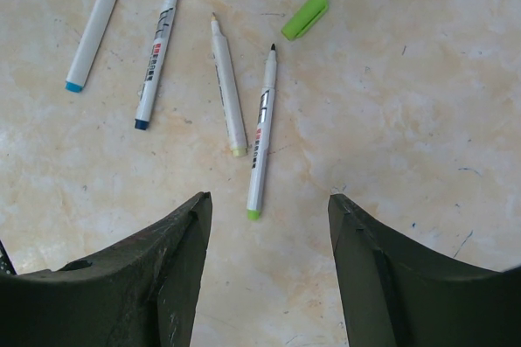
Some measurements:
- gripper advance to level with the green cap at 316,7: 166 millimeters
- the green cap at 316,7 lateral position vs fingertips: 31 millimeters to the right
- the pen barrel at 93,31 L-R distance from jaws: 143 millimeters to the left
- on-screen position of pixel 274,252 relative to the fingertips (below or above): below
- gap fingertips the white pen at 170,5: 194 millimeters
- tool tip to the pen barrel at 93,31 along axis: 166 millimeters
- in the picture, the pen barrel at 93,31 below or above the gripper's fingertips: above
